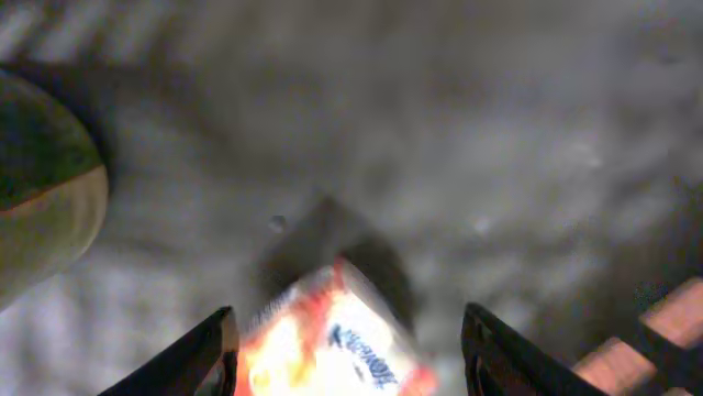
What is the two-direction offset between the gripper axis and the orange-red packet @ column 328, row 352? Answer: Left: 0.7 cm, then down: 2.3 cm
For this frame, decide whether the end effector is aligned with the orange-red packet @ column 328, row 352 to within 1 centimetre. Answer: No
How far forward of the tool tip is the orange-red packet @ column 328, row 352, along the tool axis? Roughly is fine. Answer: About 1 centimetre
